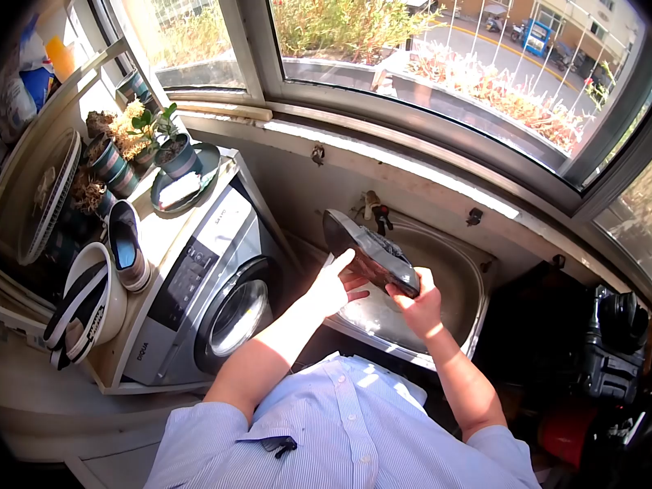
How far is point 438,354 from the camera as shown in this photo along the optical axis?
36.9 cm

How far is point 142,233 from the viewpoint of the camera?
0.493 metres

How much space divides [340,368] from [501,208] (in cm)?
40.7

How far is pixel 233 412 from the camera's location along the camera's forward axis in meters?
0.254

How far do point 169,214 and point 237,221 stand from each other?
0.188 metres

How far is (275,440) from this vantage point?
0.189 meters

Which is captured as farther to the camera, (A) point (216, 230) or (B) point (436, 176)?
(A) point (216, 230)

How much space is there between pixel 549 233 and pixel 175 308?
2.844 feet

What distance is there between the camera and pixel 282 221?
128.0 centimetres

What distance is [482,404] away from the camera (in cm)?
29.0

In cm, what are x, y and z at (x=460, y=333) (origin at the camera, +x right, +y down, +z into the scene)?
(39.5, 26.4, 63.3)

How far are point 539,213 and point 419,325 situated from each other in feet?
1.136

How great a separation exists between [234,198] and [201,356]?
1.594 ft

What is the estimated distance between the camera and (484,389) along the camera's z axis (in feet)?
1.005

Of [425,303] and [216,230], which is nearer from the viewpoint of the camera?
[425,303]

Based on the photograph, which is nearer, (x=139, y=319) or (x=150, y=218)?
(x=139, y=319)

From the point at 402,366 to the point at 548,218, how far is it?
3.547 ft

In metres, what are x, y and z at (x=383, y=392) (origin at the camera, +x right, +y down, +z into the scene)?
(0.081, 0.214, 0.312)

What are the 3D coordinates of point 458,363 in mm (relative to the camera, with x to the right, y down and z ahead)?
(222, 201, 345)

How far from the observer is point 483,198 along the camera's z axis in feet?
1.304

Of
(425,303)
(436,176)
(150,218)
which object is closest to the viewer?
(425,303)

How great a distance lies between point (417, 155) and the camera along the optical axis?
449 mm

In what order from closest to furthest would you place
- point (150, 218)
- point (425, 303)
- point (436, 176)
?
point (425, 303) → point (436, 176) → point (150, 218)
